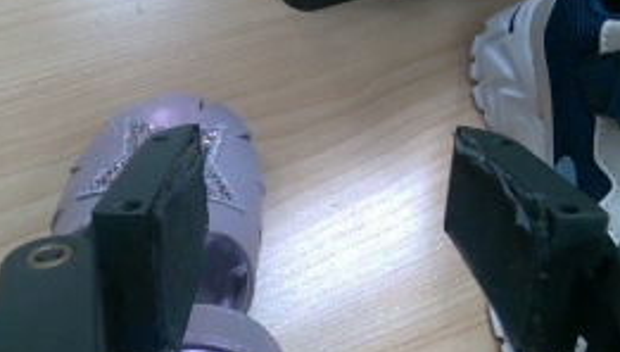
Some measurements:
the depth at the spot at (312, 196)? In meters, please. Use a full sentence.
From the lens, the spot at (312, 196) is about 0.216 meters away.
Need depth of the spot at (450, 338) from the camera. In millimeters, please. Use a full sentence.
Relative to the camera, the spot at (450, 338) sits at a depth of 195 millimeters.
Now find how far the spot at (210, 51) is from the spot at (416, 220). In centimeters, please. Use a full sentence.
The spot at (210, 51) lies at a distance from the spot at (416, 220) of about 12.5 centimeters.
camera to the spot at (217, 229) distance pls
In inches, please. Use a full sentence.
Along the camera's viewing axis, the spot at (217, 229) is 5.9 inches out.
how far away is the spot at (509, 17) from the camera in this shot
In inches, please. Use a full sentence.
The range from the camera to the spot at (509, 17) is 10.0 inches.
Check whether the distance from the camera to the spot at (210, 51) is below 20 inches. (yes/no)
yes
